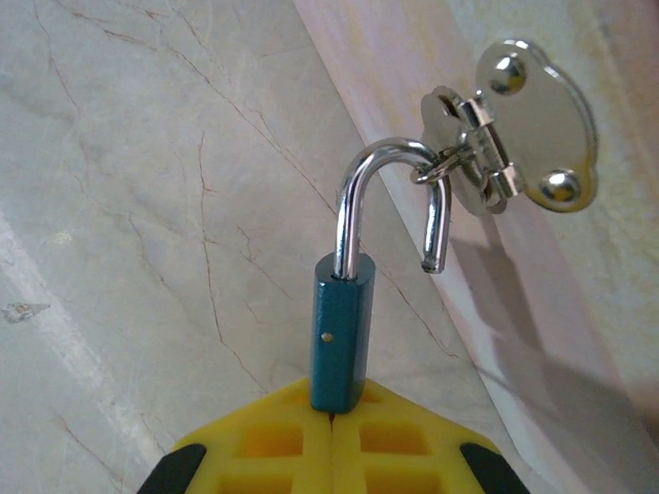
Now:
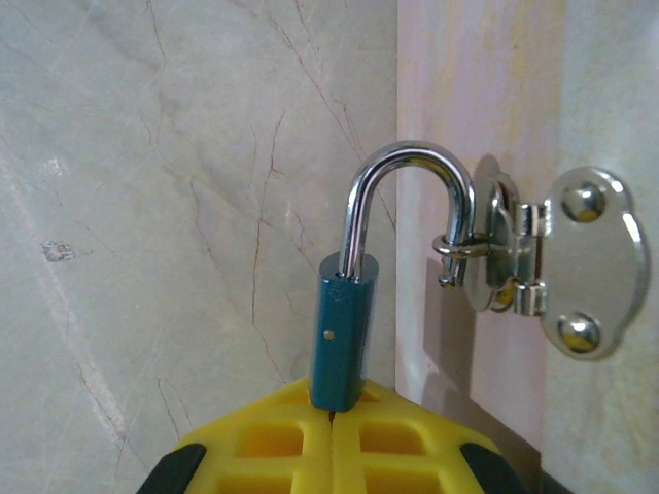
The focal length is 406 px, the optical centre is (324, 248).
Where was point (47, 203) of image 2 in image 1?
out of view
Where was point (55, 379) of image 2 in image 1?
[41, 436]
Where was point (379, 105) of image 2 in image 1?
[294, 105]
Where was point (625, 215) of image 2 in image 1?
moved
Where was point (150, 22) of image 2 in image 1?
[57, 78]
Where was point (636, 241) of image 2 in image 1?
moved
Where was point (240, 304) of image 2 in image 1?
[204, 325]
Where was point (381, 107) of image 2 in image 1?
[297, 106]
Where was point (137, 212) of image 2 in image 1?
[85, 258]
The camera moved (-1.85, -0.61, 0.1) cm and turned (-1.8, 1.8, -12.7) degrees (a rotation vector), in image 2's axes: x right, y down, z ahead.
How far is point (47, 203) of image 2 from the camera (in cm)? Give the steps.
In image 1: out of view, so can't triangulate
Depth ≈ 10.4 cm
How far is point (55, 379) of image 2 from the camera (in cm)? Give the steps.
In image 1: (41, 436)
Lens distortion: small
Without the rotation = (41, 436) rotated by (1.8, -1.8, 12.7) degrees = (-9, 357)
Shift in x = -9 − 55 = -64 px
Pixels from centre = -9 − 324 = -333 px
Depth = (focal length × move right − pixels from centre × move ahead) / shift = (406 × (-1.85) − (-333) × 0.1) / (-64) = (-751.1 − (-33.3)) / (-64) = -717.8 / (-64) = 11.2 cm
